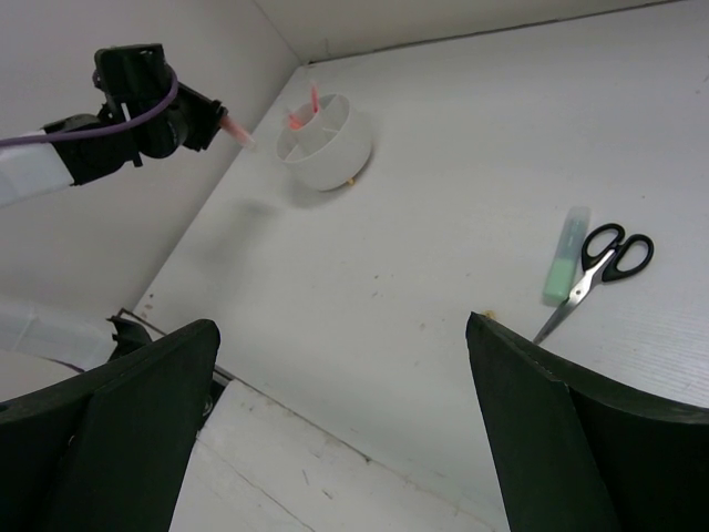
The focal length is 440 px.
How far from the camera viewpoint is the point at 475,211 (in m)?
0.57

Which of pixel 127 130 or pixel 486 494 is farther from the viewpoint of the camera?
pixel 127 130

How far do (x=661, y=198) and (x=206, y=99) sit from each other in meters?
0.56

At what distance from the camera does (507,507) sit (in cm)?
11.2

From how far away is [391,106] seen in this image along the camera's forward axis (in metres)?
0.79

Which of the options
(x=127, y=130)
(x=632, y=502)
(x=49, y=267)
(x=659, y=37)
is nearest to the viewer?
(x=632, y=502)

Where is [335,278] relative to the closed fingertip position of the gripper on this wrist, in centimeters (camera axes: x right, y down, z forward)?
(-2.6, -0.5, 49.0)

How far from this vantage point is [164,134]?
506 millimetres

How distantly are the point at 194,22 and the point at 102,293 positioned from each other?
0.59 metres

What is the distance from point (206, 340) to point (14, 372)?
2.835ft

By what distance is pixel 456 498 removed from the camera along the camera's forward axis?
410mm

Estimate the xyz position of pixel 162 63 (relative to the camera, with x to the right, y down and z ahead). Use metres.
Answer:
(-0.216, -0.228, 0.481)

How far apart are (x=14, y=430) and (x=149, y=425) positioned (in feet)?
0.13

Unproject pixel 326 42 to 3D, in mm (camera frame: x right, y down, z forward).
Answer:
(-70, -525, 1010)

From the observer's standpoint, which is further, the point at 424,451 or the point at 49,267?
the point at 49,267

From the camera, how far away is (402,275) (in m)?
0.58

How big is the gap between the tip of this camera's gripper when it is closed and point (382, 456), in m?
0.37

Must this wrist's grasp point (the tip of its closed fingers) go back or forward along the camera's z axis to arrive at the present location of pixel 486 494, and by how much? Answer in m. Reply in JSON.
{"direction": "forward", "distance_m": 0.250}

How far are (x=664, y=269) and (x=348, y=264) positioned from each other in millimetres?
381

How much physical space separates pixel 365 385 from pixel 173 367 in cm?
42.9

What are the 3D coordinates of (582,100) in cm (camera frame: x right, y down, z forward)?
(30.0, -22.4, 57.6)

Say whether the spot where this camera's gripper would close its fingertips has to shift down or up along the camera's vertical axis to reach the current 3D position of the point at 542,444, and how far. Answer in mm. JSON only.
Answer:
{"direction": "down", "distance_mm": 17}

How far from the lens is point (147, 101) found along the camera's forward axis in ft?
1.59

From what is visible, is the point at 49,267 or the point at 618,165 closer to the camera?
the point at 618,165

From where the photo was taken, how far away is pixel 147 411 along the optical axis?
0.327ft

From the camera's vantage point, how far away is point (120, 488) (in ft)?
0.29

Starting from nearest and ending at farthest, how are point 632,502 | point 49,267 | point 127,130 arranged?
point 632,502, point 127,130, point 49,267
